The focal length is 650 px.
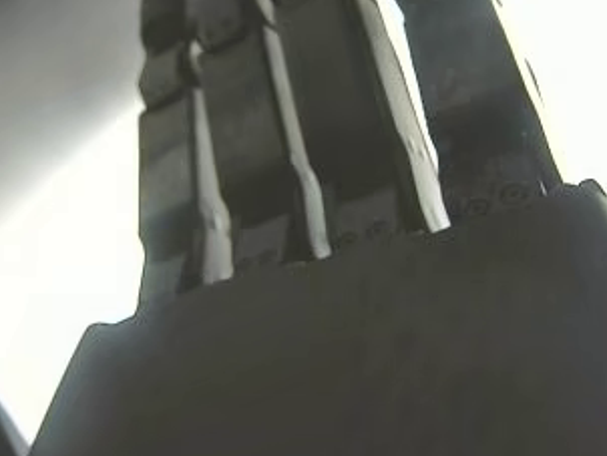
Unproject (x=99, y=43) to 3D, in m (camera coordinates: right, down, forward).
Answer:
(-0.129, -0.117, 0.394)

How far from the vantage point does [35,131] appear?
425mm

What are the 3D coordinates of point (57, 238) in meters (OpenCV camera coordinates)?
(-0.176, 0.008, 0.454)

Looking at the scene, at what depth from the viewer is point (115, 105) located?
408 mm

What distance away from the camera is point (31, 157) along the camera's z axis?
17.08 inches

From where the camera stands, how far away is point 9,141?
1.416 ft

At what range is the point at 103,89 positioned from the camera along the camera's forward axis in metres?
0.406

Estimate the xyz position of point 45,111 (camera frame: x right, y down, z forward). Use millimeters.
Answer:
(-174, -78, 418)

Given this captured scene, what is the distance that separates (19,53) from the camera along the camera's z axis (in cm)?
40.5

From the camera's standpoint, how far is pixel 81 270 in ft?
1.513

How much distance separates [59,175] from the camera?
43.5cm

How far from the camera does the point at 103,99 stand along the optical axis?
1.340ft
